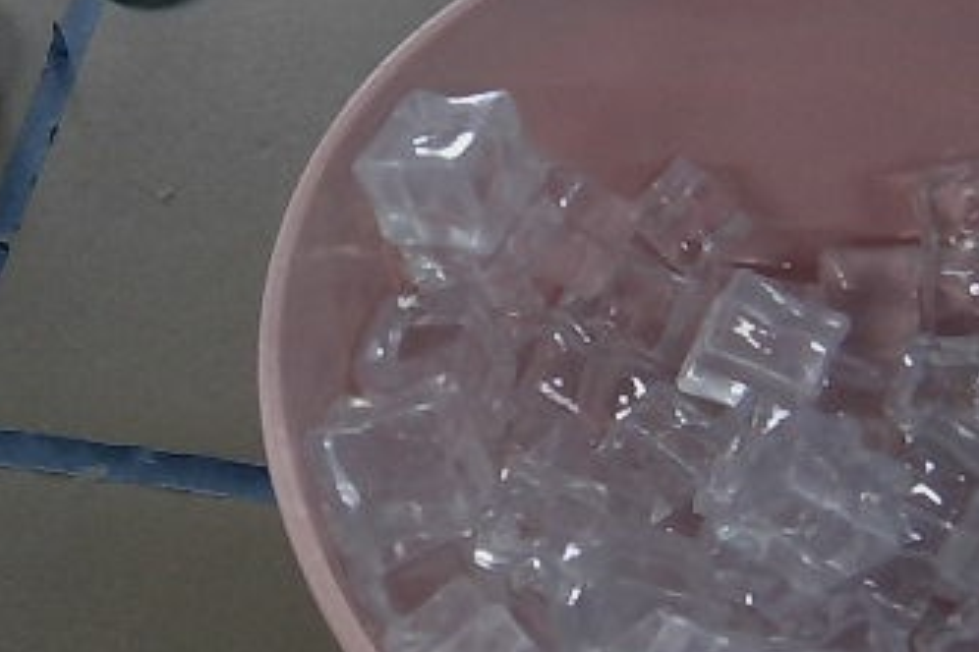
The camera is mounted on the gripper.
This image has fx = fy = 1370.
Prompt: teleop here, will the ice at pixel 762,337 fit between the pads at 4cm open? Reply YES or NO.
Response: YES

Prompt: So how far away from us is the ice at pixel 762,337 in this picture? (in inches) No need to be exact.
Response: 10

